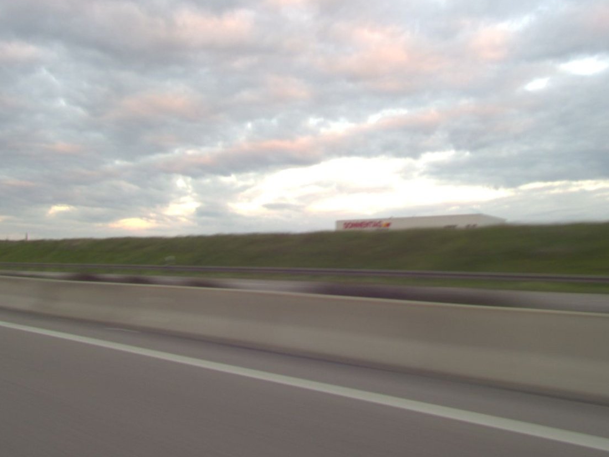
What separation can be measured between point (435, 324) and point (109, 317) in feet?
22.9

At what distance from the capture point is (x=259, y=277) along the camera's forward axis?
3545 cm

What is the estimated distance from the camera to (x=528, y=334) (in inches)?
232

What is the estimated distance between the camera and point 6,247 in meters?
74.9

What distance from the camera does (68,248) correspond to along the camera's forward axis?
2449 inches

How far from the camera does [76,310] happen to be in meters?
11.9

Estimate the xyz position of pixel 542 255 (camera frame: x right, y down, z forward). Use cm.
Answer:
(1247, 142, 2928)

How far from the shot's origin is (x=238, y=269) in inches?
1359

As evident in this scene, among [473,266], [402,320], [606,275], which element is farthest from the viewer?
[473,266]

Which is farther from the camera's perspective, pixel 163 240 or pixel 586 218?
pixel 163 240

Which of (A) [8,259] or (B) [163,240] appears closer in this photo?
(B) [163,240]

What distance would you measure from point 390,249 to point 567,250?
10467 millimetres

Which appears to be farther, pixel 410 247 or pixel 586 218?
pixel 410 247

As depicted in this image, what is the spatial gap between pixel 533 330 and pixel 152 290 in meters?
6.88

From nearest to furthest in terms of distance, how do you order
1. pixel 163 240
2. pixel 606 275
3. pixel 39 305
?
pixel 39 305 → pixel 606 275 → pixel 163 240

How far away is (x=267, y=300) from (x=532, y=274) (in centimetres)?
1826

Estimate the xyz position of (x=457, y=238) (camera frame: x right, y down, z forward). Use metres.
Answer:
(9.31, 0.63, 34.00)

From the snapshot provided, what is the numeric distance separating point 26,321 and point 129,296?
8.86 ft

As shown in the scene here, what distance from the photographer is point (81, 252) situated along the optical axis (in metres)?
59.2

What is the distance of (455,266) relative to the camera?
31356mm

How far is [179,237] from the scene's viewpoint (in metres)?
52.9

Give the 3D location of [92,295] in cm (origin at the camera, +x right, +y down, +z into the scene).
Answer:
(-452, 139, 1164)

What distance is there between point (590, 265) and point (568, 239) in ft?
8.22
